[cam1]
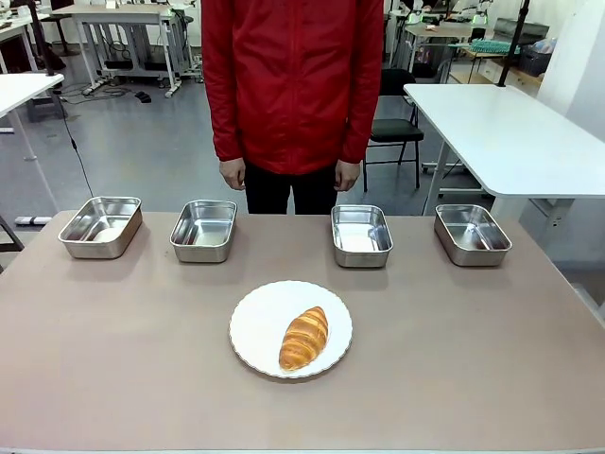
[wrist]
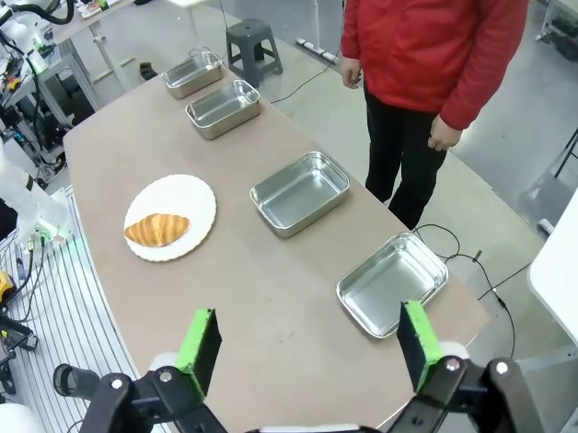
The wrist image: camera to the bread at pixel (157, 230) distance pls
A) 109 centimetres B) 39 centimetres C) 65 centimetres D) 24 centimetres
C
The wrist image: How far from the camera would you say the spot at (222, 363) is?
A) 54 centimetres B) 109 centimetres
A
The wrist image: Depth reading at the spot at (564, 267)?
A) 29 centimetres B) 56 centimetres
B
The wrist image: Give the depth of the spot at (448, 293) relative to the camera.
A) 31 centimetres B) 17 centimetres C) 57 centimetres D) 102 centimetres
C
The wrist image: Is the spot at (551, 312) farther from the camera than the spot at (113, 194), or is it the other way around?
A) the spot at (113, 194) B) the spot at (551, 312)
A
